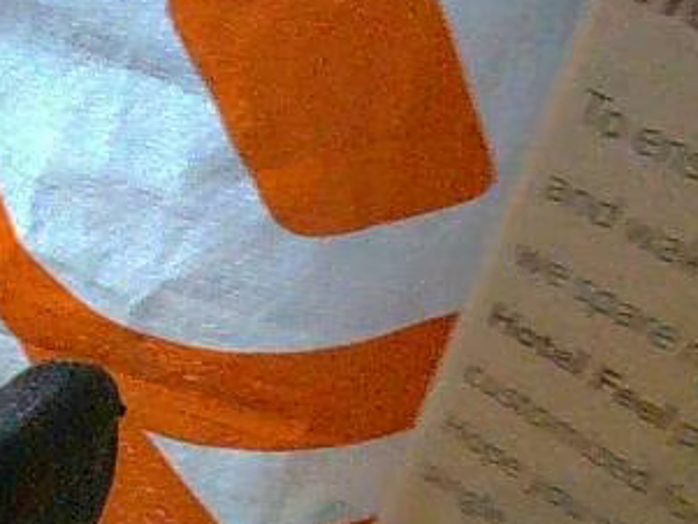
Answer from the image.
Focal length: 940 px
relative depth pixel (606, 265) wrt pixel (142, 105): -4.1 cm
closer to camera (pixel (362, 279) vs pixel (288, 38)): pixel (288, 38)
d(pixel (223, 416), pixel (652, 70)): 14.1 cm
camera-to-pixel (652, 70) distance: 14.1 cm
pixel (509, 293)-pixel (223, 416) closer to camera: pixel (509, 293)
